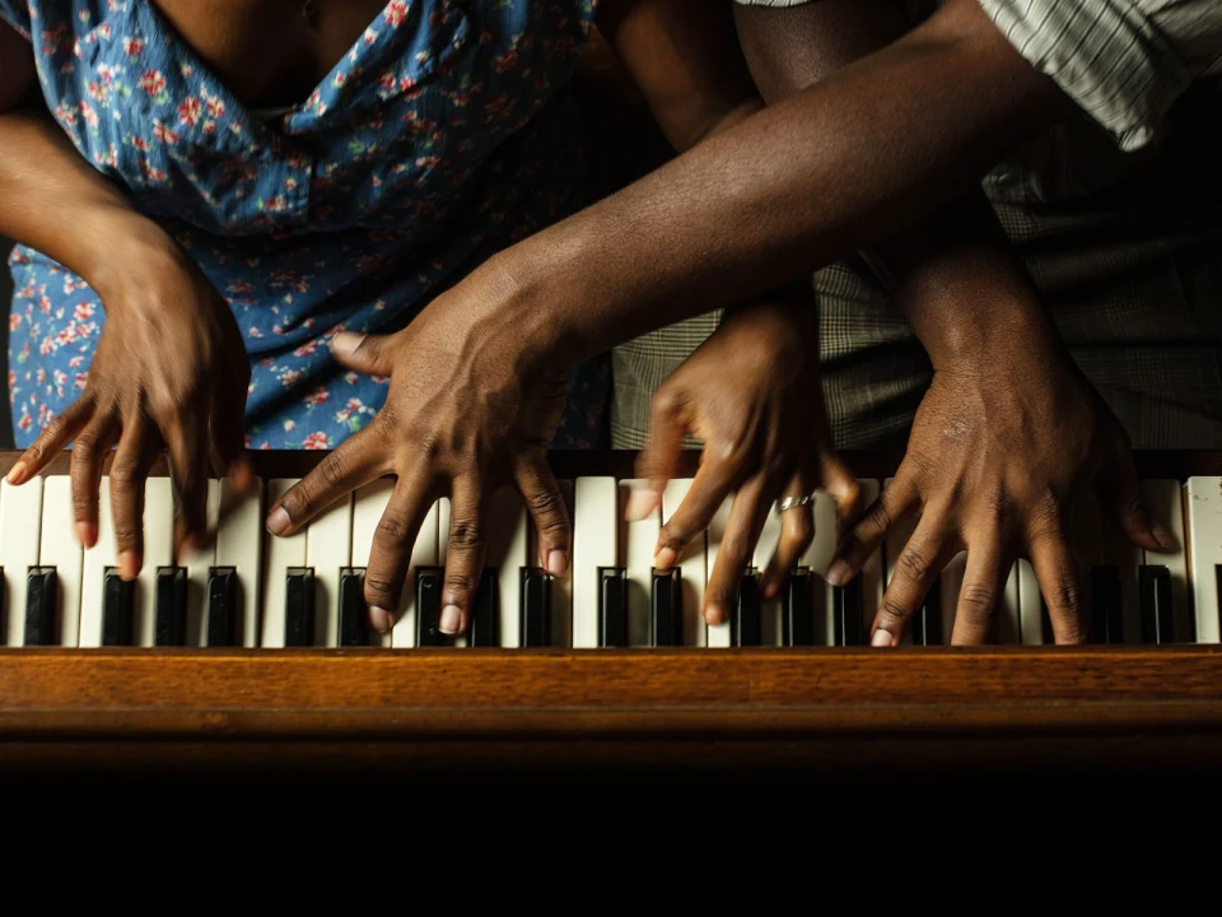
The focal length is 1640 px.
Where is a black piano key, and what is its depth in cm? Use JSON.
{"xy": [536, 608], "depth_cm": 87.2}
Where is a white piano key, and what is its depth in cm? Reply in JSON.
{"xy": [592, 552], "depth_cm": 88.0}
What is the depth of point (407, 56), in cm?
97.7
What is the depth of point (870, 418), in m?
1.189
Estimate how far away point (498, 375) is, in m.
0.869
